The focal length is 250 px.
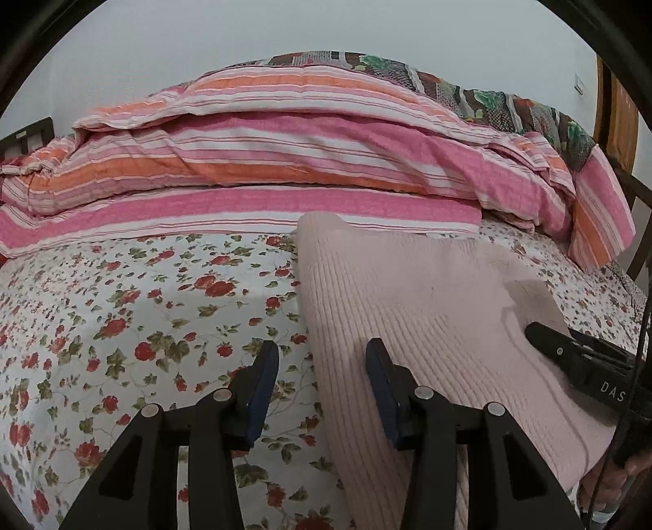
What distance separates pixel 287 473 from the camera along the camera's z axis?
0.319 ft

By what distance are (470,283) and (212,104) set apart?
373 mm

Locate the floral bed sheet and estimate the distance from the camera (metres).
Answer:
[143,326], 0.159 metres

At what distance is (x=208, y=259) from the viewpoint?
243 millimetres

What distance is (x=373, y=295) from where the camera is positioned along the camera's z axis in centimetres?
16.2

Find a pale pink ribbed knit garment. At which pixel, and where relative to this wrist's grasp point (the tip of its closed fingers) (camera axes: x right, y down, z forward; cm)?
(428, 306), offset (7.1, -2.0, 2.5)

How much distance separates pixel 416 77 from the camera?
0.36 metres

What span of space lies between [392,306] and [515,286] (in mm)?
131

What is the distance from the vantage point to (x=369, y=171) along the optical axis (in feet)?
1.10

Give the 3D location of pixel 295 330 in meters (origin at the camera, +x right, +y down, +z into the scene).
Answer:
(-0.020, 0.034, 0.180)

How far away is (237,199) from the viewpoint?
12.50 inches

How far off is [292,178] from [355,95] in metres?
0.16

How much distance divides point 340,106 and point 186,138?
22.0 centimetres

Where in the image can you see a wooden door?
(615, 110)

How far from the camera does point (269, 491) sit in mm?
88

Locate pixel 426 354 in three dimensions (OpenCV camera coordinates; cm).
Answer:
(5.6, 3.8, 12.2)

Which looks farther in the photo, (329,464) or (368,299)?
(368,299)

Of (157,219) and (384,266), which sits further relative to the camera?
(157,219)

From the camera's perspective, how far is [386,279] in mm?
177

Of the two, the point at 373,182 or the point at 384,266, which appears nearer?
the point at 384,266
